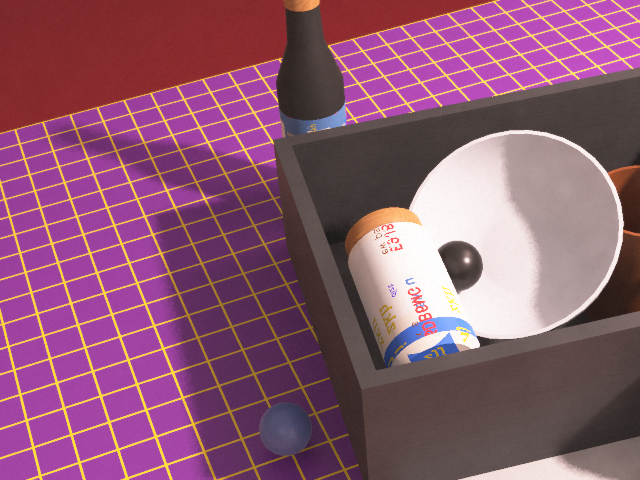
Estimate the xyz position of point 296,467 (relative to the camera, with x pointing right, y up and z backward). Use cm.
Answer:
(-1.8, -17.0, -86.1)

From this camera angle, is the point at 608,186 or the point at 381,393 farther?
the point at 608,186

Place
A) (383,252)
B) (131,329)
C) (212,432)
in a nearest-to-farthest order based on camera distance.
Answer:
(383,252), (212,432), (131,329)

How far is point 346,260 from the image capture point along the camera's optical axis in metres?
1.03

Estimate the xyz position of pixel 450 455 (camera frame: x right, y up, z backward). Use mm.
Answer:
(93, -154, -819)

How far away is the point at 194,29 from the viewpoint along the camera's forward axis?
8.780 feet

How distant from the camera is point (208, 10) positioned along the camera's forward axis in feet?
8.99

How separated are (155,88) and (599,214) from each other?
173.8cm

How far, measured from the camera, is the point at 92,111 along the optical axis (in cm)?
126.0

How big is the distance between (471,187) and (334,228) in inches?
6.33

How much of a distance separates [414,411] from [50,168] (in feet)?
1.84

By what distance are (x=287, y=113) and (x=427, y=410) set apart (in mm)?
340

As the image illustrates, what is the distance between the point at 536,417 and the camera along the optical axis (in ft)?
2.67

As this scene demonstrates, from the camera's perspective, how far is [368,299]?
81.8 cm

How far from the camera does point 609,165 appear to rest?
1.07m

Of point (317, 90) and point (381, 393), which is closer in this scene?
point (381, 393)

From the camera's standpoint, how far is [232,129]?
3.976 ft
